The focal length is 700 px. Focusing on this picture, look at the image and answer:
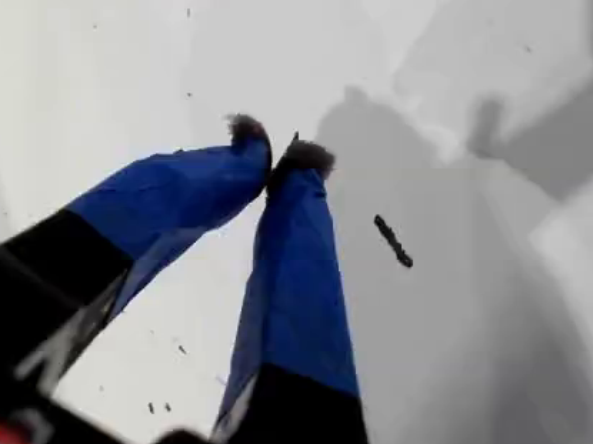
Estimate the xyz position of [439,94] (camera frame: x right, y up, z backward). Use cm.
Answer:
(3.4, 3.0, -16.7)

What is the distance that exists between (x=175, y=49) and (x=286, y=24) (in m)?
0.044

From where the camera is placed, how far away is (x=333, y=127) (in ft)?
0.609

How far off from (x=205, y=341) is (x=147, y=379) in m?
0.031

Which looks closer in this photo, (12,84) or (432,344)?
(432,344)

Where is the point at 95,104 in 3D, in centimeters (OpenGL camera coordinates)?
(-7.0, 4.1, -24.2)

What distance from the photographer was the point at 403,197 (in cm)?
17.5

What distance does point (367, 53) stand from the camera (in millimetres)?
178

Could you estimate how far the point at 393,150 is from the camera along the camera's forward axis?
6.92 inches

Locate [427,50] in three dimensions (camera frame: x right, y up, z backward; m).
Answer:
(0.031, 0.041, -0.168)

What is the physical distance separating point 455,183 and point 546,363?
45mm

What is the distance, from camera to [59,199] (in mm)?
258

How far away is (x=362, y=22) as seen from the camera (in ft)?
0.586

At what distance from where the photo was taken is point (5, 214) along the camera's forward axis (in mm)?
278

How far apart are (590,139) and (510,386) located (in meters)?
0.059

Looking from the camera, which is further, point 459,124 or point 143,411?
point 143,411

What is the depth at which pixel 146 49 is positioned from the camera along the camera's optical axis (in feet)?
0.742

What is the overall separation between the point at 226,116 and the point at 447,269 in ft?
0.266

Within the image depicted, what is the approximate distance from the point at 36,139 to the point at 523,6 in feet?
0.603

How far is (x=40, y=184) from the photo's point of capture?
263mm

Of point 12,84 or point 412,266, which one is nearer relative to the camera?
point 412,266
